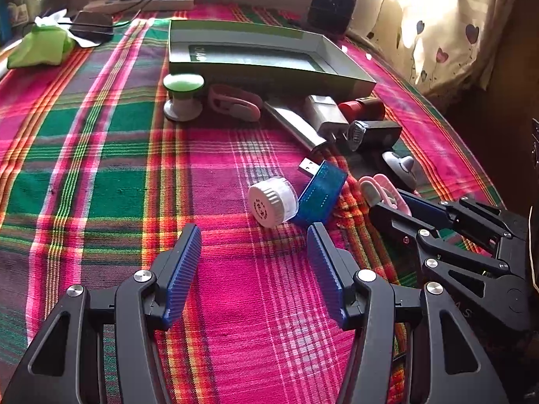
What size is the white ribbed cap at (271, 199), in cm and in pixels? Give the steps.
Real span ≈ 2.7 cm
Edge pixels: (262, 181), (283, 223)
Span in pixels = sqrt((283 - 262)^2 + (223 - 181)^2) = 47 px
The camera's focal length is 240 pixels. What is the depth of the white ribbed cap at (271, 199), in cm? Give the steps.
Depth = focal length * real span / span in pixels = 240 * 2.7 / 47 = 13.8 cm
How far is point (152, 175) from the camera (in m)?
0.151
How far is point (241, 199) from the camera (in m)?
0.154
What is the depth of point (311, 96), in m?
0.222
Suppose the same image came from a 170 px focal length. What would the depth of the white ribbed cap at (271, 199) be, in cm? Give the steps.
Depth = focal length * real span / span in pixels = 170 * 2.7 / 47 = 9.8 cm
